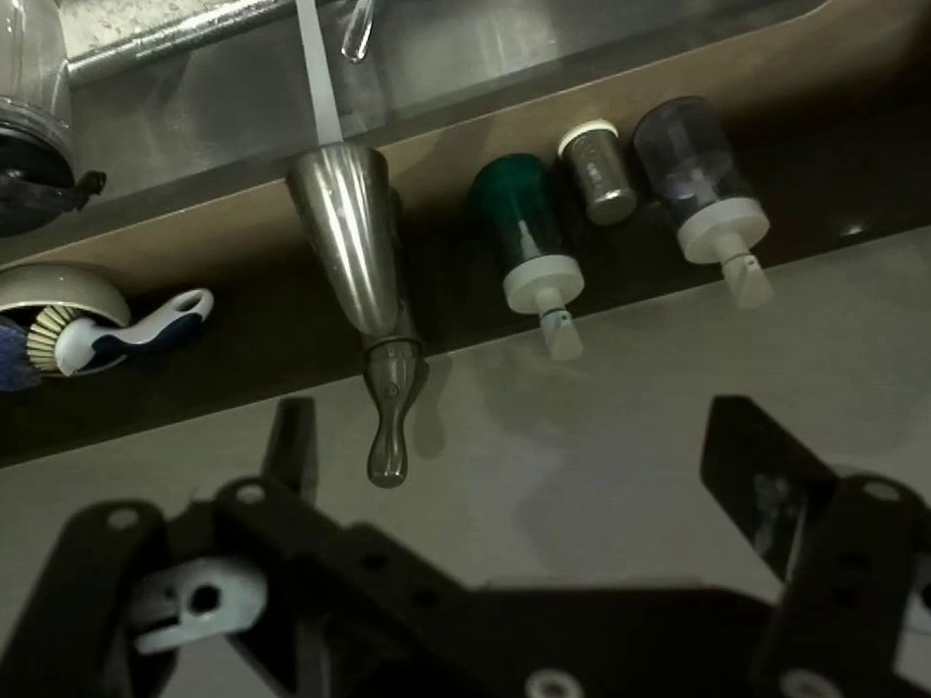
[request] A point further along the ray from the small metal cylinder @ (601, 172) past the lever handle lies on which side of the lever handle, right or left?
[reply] Left.
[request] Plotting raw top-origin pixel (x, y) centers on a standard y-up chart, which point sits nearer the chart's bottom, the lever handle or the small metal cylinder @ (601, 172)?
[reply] The small metal cylinder.
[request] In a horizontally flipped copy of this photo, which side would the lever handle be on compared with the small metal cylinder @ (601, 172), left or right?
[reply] Right.
